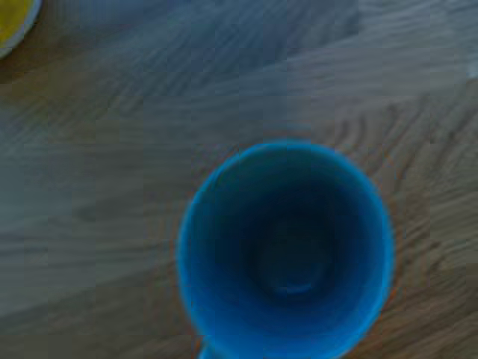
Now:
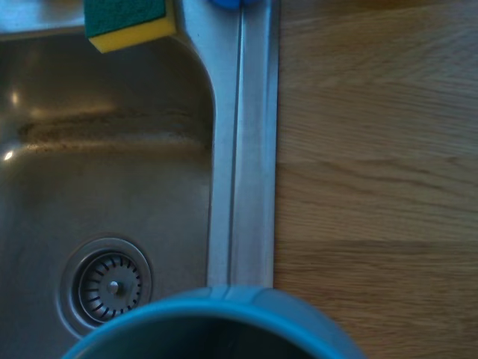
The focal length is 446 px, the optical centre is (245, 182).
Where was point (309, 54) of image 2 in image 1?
out of view
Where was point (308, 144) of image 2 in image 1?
out of view
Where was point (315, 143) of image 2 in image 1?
out of view
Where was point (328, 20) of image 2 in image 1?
out of view
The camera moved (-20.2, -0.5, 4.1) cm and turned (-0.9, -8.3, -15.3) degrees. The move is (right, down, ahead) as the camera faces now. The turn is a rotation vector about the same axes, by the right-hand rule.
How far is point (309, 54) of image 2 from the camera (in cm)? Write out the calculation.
Same point in image 1: out of view, so can't triangulate
Depth by eye ≈ 32.7 cm
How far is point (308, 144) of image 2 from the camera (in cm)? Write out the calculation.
Same point in image 1: out of view, so can't triangulate
Depth by eye ≈ 31.2 cm
